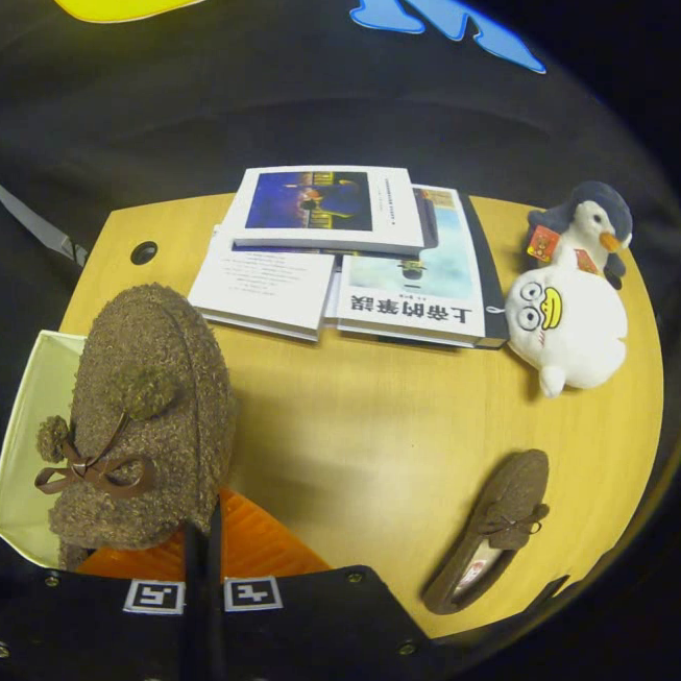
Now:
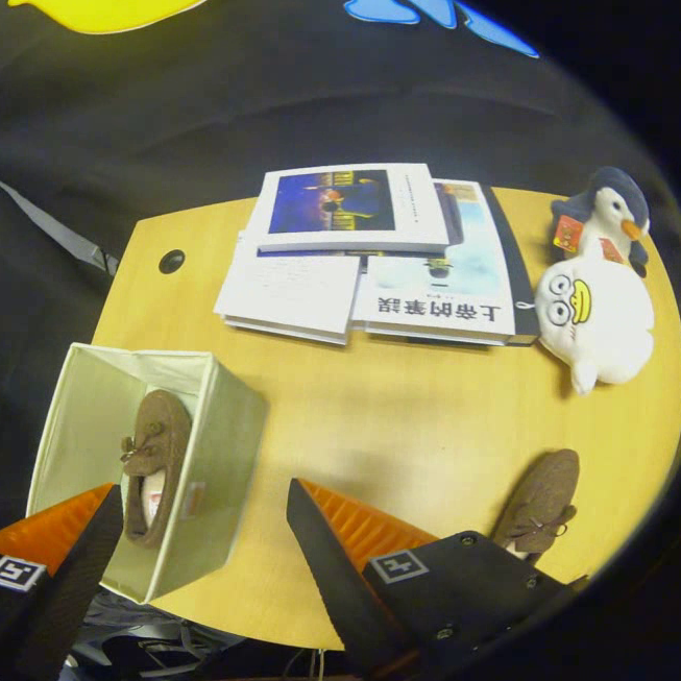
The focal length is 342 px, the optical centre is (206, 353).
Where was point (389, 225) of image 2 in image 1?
[366, 226]
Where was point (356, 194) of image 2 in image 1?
[335, 194]
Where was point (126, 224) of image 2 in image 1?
[99, 214]
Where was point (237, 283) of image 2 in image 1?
[210, 276]
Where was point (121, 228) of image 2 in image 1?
[94, 218]
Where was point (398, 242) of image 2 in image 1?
[374, 243]
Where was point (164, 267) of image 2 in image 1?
[136, 258]
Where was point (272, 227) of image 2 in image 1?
[249, 223]
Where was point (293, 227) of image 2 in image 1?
[270, 223]
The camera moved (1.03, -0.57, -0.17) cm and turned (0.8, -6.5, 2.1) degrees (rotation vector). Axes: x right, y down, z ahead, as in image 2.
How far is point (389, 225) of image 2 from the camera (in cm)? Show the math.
In image 1: (366, 226)
Lens distortion: too large to triangulate
Depth by eye ≈ 32.2 cm
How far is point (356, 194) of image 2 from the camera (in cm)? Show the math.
In image 1: (335, 194)
Lens distortion: too large to triangulate
Depth by eye ≈ 36.1 cm
